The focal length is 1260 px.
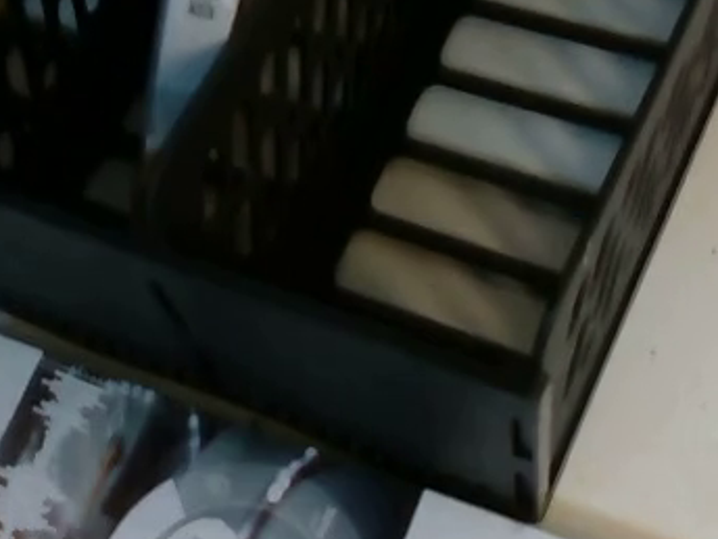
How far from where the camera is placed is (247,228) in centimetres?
29.4

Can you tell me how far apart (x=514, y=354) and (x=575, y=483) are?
0.121 feet

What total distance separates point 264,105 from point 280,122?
11 millimetres

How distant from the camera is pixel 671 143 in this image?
0.965ft

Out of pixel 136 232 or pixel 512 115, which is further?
pixel 512 115

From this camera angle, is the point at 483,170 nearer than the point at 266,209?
No

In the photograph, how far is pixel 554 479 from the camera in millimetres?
304

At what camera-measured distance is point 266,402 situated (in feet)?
1.005

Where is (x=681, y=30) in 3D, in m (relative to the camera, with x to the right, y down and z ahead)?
(0.059, -0.043, 0.242)

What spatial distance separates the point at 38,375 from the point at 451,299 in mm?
113

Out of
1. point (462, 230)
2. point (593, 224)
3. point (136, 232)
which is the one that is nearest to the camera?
point (593, 224)

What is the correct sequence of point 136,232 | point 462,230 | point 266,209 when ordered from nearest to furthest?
point 136,232
point 266,209
point 462,230

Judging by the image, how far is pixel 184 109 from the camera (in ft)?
0.845

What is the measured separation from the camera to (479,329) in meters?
0.333

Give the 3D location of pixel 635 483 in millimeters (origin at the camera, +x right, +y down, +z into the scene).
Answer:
(67, 52, 310)

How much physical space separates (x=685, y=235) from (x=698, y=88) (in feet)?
0.144

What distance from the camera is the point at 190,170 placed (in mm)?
262

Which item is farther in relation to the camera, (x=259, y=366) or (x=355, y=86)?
(x=355, y=86)

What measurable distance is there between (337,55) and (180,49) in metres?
0.057

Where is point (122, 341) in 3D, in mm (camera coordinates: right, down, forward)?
(-60, 18, 317)

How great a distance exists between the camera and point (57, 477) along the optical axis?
1.054 feet

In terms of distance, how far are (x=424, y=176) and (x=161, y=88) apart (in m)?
0.103

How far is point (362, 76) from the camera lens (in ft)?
1.099
